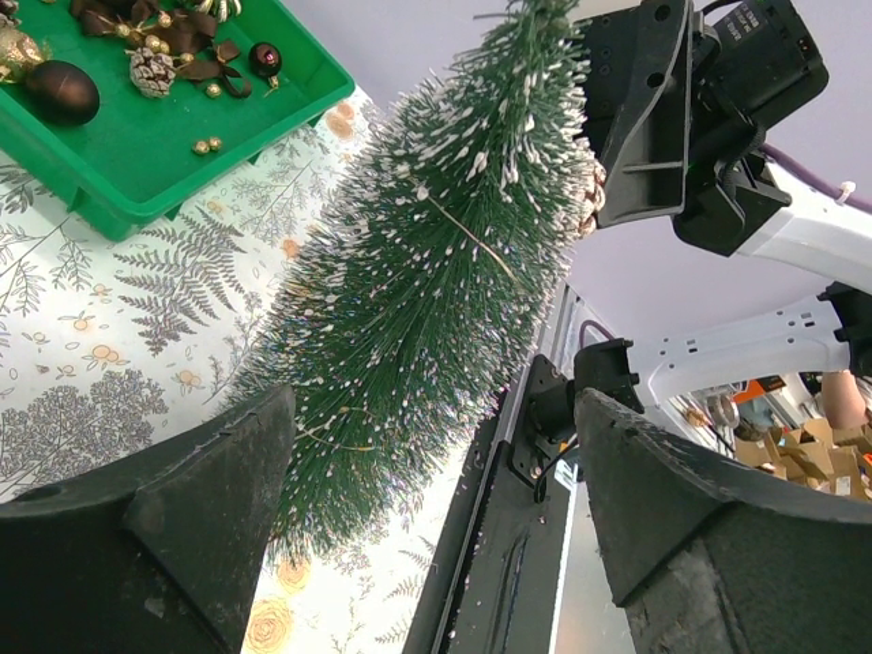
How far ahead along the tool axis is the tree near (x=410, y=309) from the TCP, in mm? Approx. 23 millimeters
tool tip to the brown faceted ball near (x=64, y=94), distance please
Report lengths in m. Approx. 0.437 meters
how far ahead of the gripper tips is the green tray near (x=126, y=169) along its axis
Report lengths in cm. Approx. 31.6 centimeters
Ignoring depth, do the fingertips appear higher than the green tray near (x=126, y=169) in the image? No
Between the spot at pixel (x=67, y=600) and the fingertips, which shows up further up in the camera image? The fingertips
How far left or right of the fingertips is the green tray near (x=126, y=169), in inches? Left by 10.6 inches
